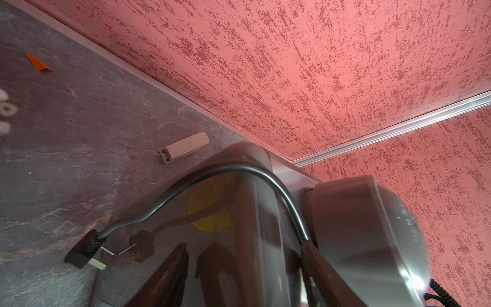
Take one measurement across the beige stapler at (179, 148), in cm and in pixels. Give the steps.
Physical span ≈ 10.6 cm
Edge pixels: (161, 157), (207, 136)
Span in the image = √((207 - 161)² + (157 - 136)²) = 51 px
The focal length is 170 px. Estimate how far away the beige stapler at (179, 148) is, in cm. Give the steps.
Distance = focal length × physical span / span in the image = 170 × 10.6 / 51 = 35.3 cm
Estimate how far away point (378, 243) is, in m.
0.087
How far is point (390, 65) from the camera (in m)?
0.430
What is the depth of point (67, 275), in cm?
20.4
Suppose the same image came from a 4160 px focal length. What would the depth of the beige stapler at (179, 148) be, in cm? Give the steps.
Distance = focal length × physical span / span in the image = 4160 × 10.6 / 51 = 864.6 cm
